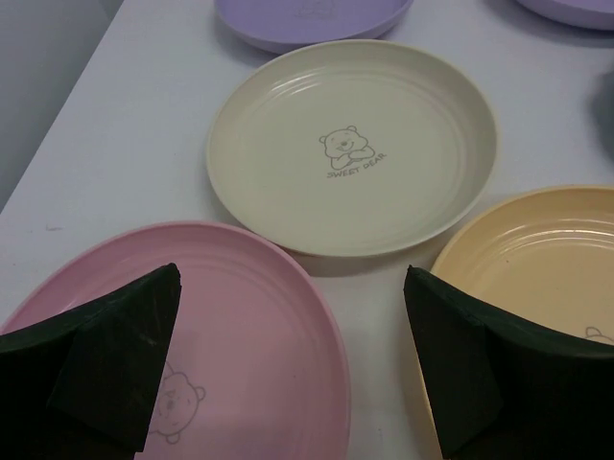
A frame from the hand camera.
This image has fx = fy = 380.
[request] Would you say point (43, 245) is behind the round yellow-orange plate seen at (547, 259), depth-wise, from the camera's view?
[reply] yes
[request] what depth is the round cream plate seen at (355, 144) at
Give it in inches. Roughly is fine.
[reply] 11 inches
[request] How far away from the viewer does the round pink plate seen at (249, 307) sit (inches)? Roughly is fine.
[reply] 9 inches
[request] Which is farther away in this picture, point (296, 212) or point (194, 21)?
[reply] point (194, 21)
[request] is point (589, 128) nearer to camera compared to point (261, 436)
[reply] no
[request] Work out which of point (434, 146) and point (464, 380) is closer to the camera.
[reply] point (464, 380)
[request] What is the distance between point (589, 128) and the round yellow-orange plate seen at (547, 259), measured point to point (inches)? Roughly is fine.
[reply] 5 inches
